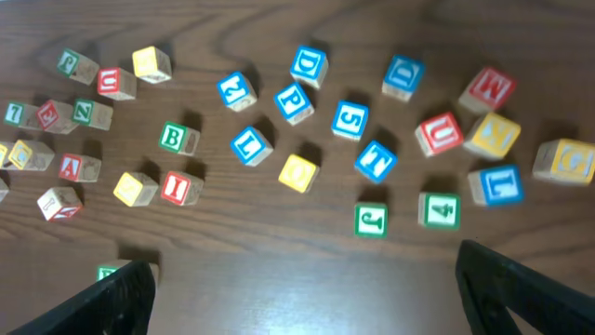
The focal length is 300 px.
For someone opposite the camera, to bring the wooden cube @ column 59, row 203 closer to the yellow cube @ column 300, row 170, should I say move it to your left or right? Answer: left
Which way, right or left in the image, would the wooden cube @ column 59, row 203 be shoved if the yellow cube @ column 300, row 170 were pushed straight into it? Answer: left
